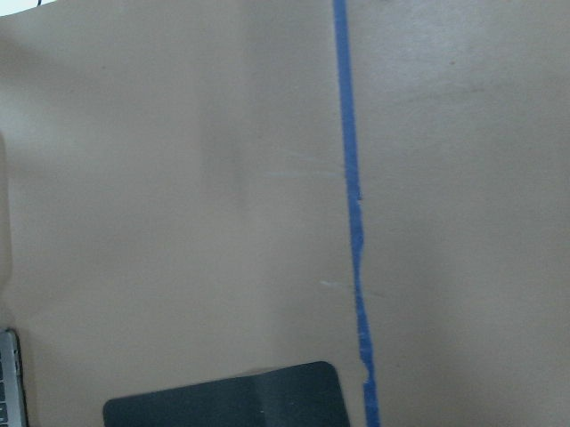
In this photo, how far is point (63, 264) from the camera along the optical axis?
0.38m

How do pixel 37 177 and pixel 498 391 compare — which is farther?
pixel 37 177

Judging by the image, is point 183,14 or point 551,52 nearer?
point 551,52

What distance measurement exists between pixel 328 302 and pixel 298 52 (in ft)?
0.64

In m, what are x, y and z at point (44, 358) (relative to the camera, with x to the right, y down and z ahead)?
(-0.222, 0.135, 0.376)

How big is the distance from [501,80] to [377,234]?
13.6cm

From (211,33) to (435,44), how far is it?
18.1 centimetres

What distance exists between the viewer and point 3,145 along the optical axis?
15.91 inches

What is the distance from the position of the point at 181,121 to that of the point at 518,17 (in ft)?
0.87

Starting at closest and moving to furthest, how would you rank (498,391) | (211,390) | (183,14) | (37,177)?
(498,391), (211,390), (183,14), (37,177)

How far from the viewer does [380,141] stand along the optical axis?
0.30 metres

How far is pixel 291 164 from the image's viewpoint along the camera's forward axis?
0.32m

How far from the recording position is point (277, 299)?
319mm

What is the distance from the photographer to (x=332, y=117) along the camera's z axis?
31.4 cm

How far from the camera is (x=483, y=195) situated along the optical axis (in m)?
0.28

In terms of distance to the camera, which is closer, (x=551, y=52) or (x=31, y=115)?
(x=551, y=52)

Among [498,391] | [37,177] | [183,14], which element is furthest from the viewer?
[37,177]

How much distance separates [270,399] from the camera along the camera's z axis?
0.31 metres

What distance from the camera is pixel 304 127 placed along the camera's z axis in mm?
320

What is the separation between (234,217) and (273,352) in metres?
0.11

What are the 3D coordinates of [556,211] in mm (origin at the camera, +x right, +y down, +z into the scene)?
(177, -1, 270)

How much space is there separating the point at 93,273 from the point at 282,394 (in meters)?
0.20

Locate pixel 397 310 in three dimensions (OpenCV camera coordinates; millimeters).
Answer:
(80, 71, 294)
